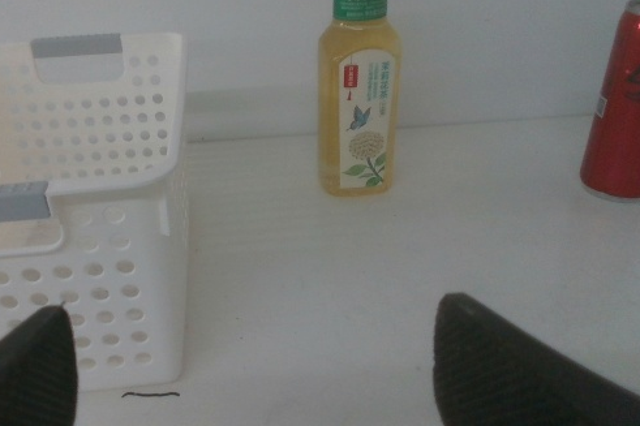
Which direction, left or right, do you sweep the dustbin to get it farther from the gripper, as the camera sees it? Answer in JSON. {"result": "left"}
Which way should a virtual pan shift the view, right or left, so that the dustbin drifts toward the edge? Answer in JSON. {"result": "right"}
If the gripper needs to retreat from the tea bottle located at x=359, y=94, does it go right or left from the camera's viewpoint? Answer in JSON. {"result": "left"}
